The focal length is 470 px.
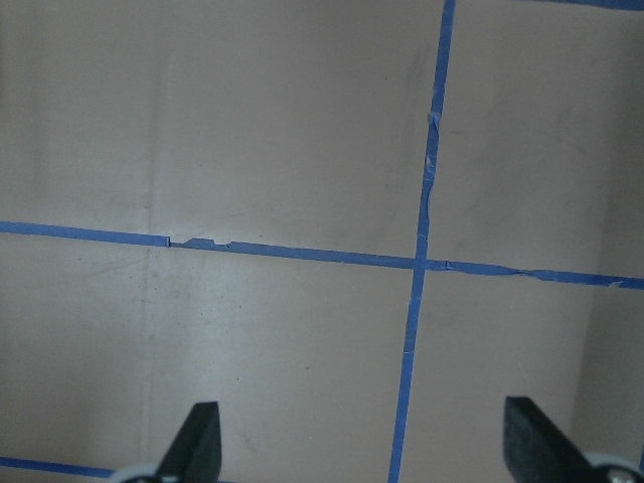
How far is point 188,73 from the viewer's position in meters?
0.41

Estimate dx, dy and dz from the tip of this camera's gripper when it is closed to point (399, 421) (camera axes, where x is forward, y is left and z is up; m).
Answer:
(0.289, -0.059, -0.117)

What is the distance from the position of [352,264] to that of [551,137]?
0.688 ft

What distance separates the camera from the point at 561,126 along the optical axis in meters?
0.41

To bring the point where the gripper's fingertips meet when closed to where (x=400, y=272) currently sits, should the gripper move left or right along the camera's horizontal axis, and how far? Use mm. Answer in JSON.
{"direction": "right", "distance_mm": 57}

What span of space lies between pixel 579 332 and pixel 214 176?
36.7 centimetres

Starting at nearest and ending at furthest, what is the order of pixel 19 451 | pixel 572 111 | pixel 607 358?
pixel 572 111, pixel 607 358, pixel 19 451

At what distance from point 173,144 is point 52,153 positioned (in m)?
0.11

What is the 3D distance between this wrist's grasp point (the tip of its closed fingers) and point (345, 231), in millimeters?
276

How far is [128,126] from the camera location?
42.1 cm

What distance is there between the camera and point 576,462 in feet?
0.36

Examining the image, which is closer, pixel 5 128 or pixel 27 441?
pixel 5 128

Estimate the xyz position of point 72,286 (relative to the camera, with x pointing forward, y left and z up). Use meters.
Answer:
(0.441, 0.242, -0.046)

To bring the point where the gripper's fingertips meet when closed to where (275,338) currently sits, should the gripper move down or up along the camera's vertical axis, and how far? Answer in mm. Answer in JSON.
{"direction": "down", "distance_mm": 35}

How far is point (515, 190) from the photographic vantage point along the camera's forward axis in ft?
1.37

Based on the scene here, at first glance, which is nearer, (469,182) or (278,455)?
(469,182)

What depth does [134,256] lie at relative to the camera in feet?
1.43

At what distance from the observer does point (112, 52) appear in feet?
1.36

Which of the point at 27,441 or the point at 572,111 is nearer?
the point at 572,111

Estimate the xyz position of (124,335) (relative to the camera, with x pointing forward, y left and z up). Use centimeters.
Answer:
(44.5, 19.5, -9.3)

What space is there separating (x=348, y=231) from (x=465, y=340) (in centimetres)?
15.0

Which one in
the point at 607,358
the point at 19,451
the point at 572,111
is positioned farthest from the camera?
the point at 19,451

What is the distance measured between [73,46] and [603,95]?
470 millimetres

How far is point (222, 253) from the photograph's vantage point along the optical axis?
17.04 inches

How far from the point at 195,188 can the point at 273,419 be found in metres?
0.23

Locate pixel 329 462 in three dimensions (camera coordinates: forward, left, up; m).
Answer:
(0.456, -0.001, -0.220)

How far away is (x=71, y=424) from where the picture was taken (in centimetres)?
45.8
